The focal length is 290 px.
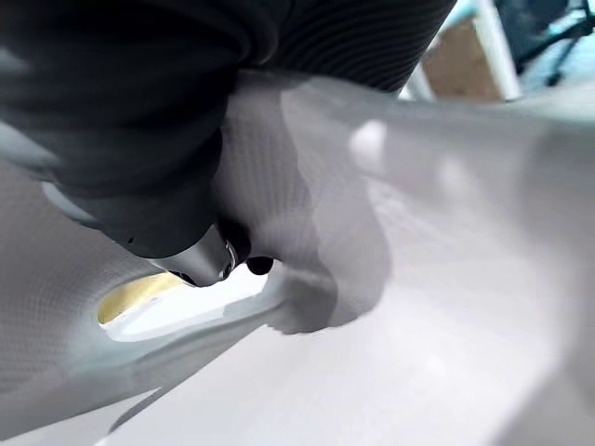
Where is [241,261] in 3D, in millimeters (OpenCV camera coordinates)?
(-15, 9, 103)

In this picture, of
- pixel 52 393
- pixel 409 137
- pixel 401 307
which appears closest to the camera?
pixel 409 137

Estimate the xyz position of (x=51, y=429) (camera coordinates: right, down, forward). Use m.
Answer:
(-0.093, 0.077, 0.116)

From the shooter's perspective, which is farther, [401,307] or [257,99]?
[401,307]

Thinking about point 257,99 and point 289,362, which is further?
point 289,362

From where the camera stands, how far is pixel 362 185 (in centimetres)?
7.3

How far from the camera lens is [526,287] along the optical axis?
0.068 m

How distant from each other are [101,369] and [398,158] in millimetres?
156

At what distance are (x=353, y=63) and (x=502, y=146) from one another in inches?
1.60

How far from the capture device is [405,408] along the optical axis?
80 mm

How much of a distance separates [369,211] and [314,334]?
54 mm

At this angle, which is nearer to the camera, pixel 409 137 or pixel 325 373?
pixel 409 137

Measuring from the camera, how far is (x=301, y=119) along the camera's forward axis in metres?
0.066

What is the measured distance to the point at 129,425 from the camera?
0.362 feet

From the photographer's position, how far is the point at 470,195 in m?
0.066

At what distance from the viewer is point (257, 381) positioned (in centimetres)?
10.5

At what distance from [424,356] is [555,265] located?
4.0 centimetres

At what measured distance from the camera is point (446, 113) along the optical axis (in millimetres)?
64

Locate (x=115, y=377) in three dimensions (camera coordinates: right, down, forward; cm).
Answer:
(-7.9, 6.6, 13.9)

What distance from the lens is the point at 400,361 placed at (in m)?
0.087

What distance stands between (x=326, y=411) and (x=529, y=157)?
0.271 feet

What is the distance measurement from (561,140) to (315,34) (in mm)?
57

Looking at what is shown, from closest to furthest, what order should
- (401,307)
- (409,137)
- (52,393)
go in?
(409,137)
(401,307)
(52,393)
